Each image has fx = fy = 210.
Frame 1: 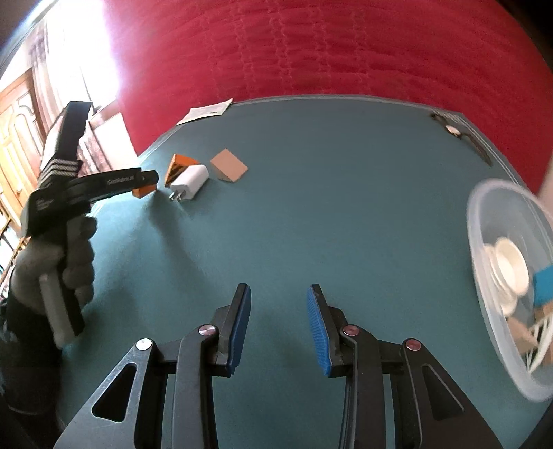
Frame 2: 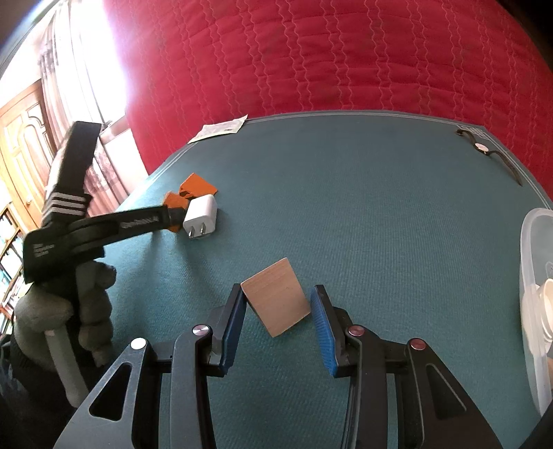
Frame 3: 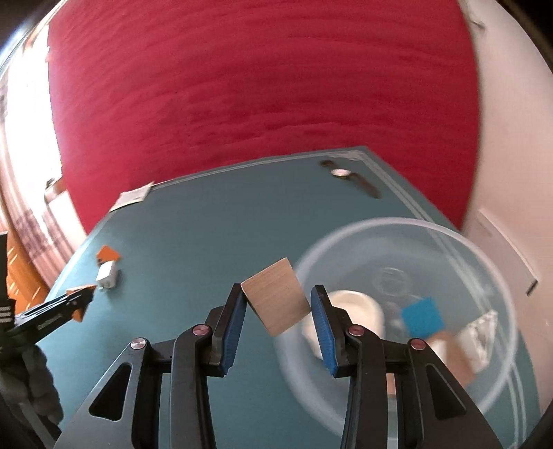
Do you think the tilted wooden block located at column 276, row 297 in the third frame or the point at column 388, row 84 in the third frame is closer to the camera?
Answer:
tilted wooden block located at column 276, row 297 in the third frame
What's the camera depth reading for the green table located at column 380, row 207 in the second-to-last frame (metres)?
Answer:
0.184
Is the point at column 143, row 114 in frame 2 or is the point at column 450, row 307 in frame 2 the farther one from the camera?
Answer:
point at column 143, row 114 in frame 2
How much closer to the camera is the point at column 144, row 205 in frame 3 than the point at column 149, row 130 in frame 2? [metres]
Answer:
0.169
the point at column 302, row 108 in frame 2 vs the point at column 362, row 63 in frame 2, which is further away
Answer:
point at column 302, row 108 in frame 2
